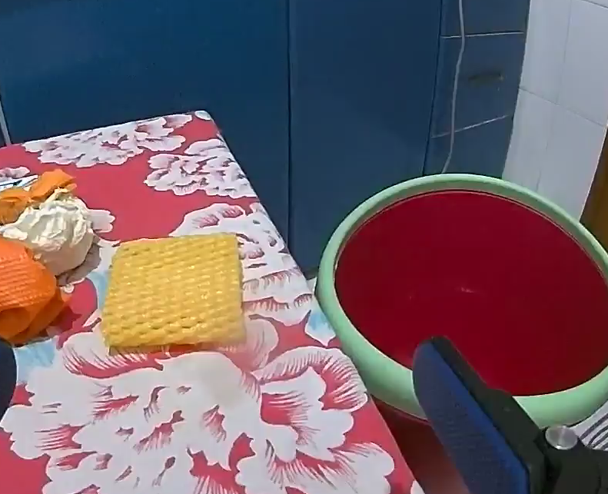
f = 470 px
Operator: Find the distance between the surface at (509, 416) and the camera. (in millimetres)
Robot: around 82 millimetres
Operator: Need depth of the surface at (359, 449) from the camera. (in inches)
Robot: around 7.9 inches
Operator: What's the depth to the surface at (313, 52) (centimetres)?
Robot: around 76.2 centimetres
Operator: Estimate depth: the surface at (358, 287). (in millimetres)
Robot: around 412 millimetres
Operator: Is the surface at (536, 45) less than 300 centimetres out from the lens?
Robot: yes
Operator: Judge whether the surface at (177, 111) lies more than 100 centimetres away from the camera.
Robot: no
